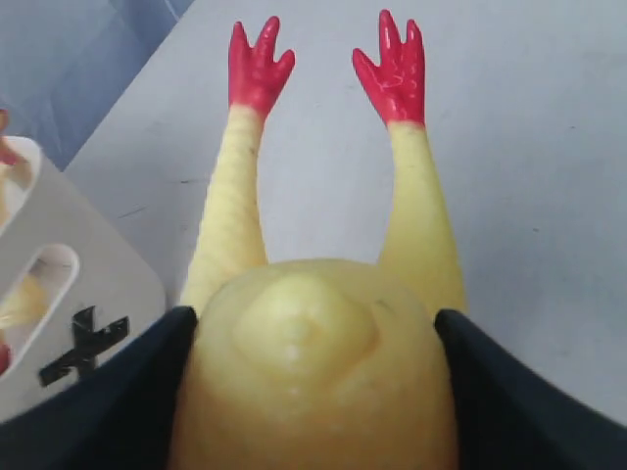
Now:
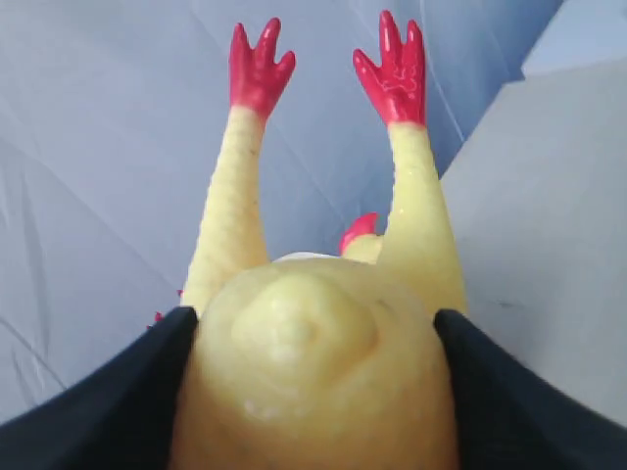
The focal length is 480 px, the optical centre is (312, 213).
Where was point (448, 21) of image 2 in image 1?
out of view
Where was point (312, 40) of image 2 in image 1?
out of view
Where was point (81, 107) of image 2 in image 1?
out of view
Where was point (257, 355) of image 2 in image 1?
moved
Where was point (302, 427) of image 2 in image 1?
moved
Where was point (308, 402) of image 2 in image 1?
moved
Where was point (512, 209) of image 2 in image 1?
[209, 89]
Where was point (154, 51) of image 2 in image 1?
out of view
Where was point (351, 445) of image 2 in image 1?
moved
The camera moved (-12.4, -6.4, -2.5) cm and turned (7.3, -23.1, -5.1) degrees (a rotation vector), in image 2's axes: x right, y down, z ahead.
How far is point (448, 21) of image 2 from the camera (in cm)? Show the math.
In image 1: out of view, so can't triangulate
Depth by eye ≈ 88.3 cm
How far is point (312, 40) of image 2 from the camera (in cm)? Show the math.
In image 1: out of view, so can't triangulate
Depth by eye ≈ 69.8 cm
